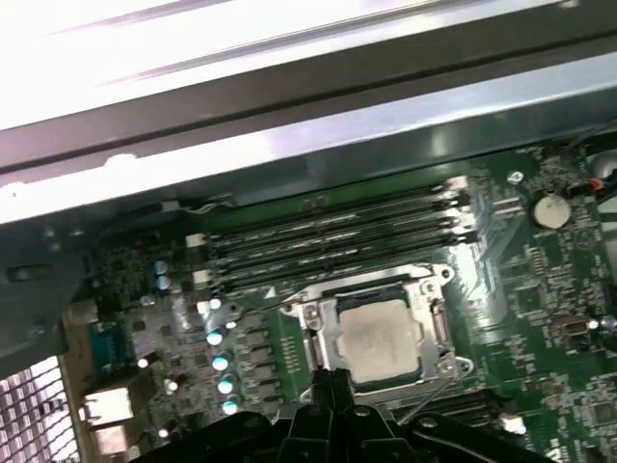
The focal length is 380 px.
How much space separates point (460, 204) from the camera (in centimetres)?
21.4

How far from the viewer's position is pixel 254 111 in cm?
7.7

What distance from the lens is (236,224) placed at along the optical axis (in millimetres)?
230

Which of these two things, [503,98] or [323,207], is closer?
[503,98]

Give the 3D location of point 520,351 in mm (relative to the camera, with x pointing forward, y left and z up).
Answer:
(227, -128, -69)

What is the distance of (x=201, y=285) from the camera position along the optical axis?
226 millimetres

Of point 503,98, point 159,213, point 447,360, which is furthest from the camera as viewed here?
point 447,360

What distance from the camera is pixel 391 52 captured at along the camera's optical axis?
75mm

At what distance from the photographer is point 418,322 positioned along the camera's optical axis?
222 millimetres

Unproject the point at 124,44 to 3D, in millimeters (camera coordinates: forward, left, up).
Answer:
(238, 115, 121)

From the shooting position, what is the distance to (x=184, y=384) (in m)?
0.23

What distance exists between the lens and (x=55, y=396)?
189 mm

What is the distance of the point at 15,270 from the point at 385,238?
0.585ft

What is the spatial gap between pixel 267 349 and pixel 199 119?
0.580 feet

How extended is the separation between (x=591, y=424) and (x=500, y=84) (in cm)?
24.6

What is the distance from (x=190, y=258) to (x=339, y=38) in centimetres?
16.2

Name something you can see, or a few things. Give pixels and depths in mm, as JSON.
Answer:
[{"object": "cpu", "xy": [382, 342], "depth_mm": 221}]

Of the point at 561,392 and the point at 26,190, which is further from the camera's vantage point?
the point at 561,392
